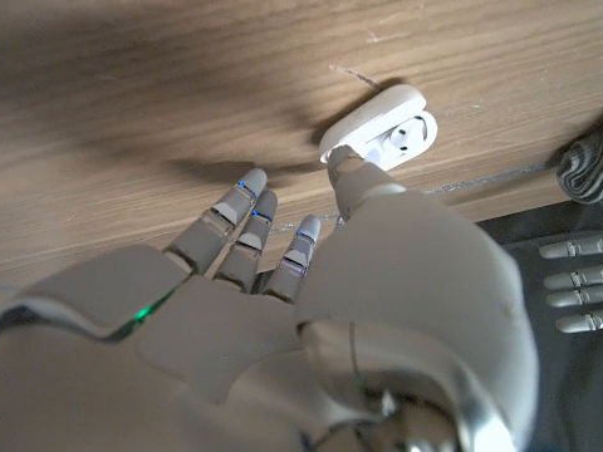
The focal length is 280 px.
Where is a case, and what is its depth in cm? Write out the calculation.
Pixel: (388, 126)
Opposite edges: (361, 106), (391, 167)
Size in the image = sqrt((391 - 361)^2 + (167 - 106)^2) = 68 px
Actual size: about 3.5 cm
Depth = focal length * actual size / size in the image = 280 * 3.5 / 68 = 14.4 cm
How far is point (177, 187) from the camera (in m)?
0.193
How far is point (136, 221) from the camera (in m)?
0.229
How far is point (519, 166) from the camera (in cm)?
30.4
